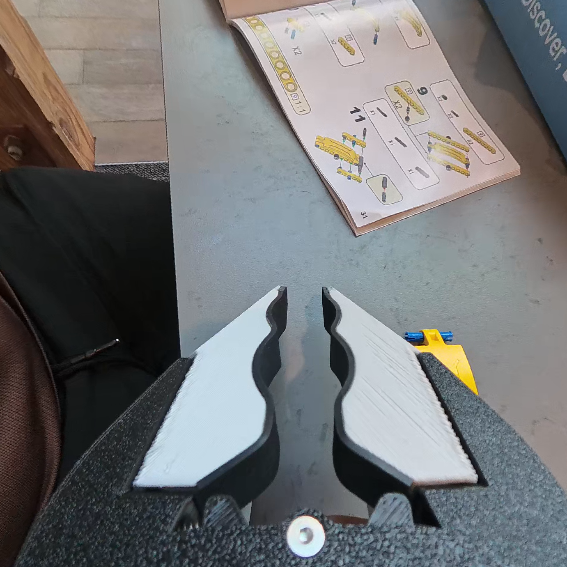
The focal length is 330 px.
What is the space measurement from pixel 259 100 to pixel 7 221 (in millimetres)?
224

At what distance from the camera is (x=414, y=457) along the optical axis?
0.062 metres

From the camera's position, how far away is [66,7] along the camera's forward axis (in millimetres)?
1358

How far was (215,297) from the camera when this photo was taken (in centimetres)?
16.8

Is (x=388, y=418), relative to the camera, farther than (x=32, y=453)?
No

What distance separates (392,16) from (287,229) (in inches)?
7.21

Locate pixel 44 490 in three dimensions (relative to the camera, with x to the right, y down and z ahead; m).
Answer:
(-0.145, 0.128, 0.200)

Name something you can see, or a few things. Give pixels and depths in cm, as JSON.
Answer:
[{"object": "open instruction booklet", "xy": [375, 101], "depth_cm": 22.9}, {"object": "grey table", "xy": [384, 272], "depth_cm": 17.8}]

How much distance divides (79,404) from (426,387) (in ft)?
0.802

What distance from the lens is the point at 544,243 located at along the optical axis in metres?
0.192

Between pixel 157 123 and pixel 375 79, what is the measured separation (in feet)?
3.527

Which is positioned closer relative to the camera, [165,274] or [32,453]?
[32,453]

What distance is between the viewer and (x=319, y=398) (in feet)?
0.484

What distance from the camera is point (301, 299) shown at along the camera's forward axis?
0.169 metres

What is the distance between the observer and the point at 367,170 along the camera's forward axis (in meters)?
0.207

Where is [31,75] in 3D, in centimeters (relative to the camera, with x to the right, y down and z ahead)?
(-52.1, -42.5, 80.6)

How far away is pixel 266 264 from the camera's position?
0.177m

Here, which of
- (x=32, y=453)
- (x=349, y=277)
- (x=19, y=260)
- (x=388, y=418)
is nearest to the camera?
(x=388, y=418)
